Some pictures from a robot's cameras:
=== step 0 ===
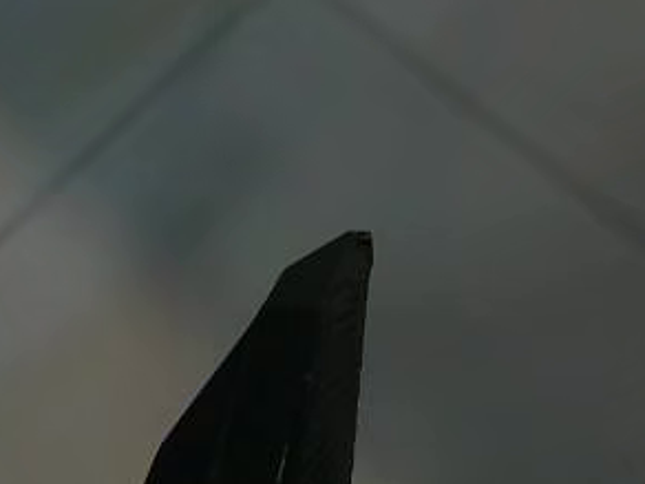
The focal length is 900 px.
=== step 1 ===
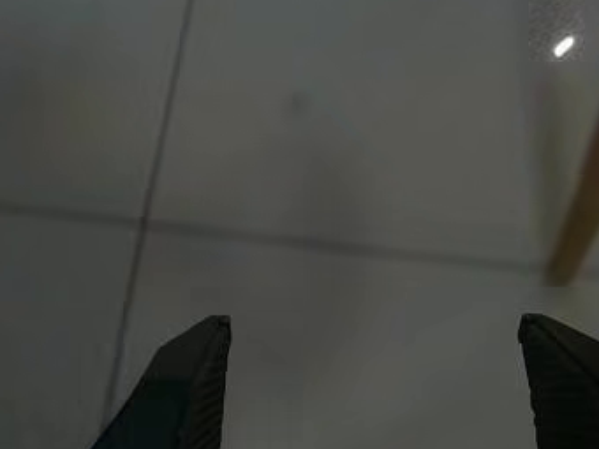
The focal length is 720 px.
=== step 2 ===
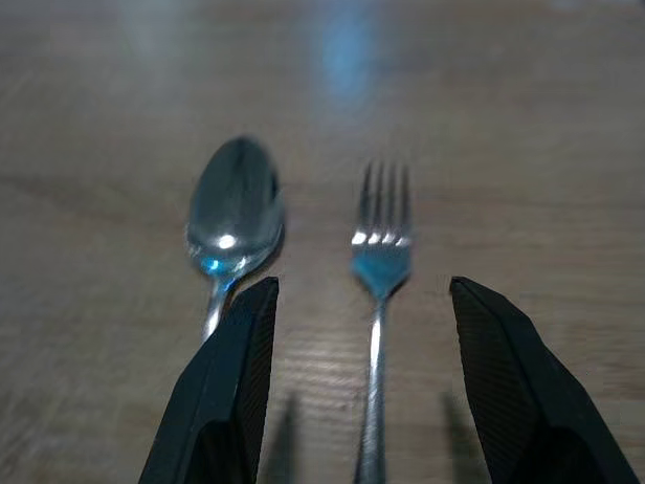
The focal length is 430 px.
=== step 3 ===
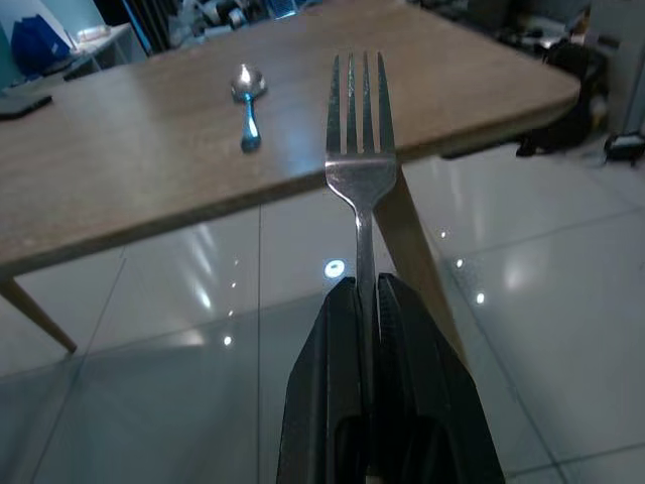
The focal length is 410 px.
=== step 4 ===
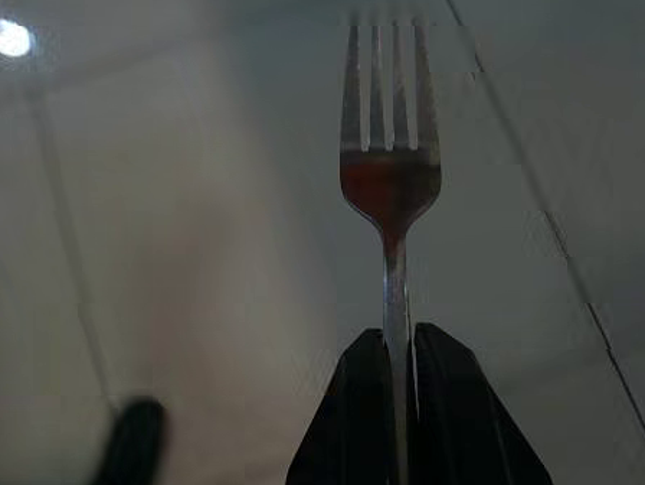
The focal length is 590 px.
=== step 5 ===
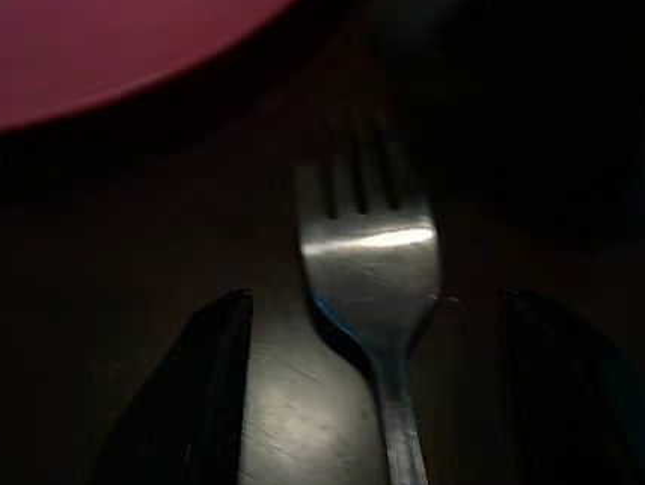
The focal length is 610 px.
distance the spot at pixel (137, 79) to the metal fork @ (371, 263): 52 mm.
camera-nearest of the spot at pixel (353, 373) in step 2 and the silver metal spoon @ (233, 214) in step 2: The spot at pixel (353, 373) in step 2.
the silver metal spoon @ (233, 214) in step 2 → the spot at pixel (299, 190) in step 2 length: 32 mm.
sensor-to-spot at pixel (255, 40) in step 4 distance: 841 mm.
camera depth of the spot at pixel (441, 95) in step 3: 330 mm.
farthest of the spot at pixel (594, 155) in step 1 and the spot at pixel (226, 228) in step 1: The spot at pixel (226, 228) in step 1.
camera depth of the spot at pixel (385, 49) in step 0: 886 mm.
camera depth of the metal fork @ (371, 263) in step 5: 106 mm.
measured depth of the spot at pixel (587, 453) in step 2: 62 mm.
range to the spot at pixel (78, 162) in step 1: 841 mm.
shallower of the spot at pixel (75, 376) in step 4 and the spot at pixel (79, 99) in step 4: The spot at pixel (75, 376) in step 4.
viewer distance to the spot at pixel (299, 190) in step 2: 175 mm.
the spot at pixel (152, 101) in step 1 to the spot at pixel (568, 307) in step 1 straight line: 530 mm.
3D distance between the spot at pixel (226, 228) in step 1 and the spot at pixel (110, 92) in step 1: 218 mm.
